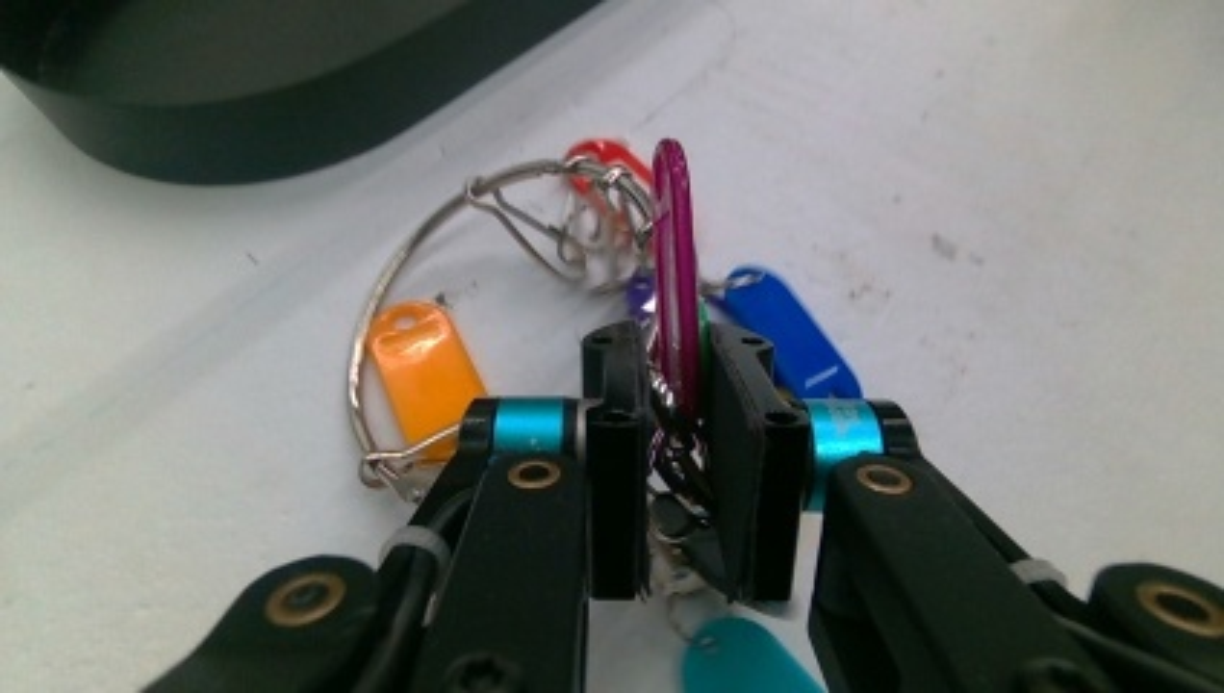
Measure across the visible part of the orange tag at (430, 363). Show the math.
Actual span ~ 2.2 cm
Endpoints: (382, 383), (464, 349)
Span in the image = sqrt((464 - 382)**2 + (383 - 349)**2) = 89 px
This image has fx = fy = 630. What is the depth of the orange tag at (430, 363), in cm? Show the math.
Depth = focal length * actual span / span in the image = 630 * 2.2 / 89 = 15.6 cm
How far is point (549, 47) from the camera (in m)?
0.228
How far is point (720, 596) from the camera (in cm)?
11.8
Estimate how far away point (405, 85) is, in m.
0.192
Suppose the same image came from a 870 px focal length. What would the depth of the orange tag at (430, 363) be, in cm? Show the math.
Depth = focal length * actual span / span in the image = 870 * 2.2 / 89 = 21.5 cm
